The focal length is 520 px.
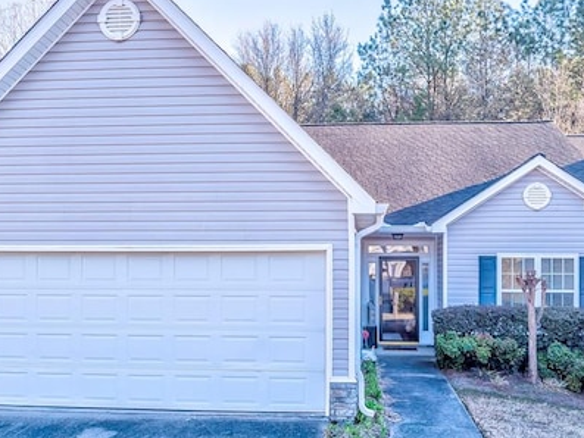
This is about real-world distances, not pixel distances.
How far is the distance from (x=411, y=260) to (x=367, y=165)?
305 cm

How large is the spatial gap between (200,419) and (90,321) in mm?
2138

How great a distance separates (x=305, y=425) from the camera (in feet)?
22.1

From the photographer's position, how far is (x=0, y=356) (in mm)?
7595

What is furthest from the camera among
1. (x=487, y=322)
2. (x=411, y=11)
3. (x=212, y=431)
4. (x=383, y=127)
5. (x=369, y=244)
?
(x=411, y=11)

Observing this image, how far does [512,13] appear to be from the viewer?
26.9m

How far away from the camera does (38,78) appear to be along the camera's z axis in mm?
7546

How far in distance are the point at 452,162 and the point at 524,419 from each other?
26.7 feet

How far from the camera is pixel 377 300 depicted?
12363mm

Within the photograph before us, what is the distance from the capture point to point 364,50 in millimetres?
27974

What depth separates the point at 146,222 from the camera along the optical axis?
7.33m

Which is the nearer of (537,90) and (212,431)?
(212,431)

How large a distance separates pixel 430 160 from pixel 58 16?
9.66 m

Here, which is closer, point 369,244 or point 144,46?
point 144,46

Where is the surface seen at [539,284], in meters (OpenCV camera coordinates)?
(5.04, 1.34, 10.27)

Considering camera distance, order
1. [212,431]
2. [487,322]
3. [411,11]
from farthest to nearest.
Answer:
[411,11]
[487,322]
[212,431]

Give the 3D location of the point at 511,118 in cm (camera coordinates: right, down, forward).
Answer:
(1131, -515, 2656)

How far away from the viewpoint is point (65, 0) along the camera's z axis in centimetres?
718

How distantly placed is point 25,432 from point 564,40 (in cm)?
2880

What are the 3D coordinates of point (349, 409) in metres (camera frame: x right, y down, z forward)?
(0.78, 2.59, 6.84)

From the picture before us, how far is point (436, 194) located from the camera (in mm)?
12666

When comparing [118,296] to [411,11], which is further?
[411,11]

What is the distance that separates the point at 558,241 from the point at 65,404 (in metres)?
9.98
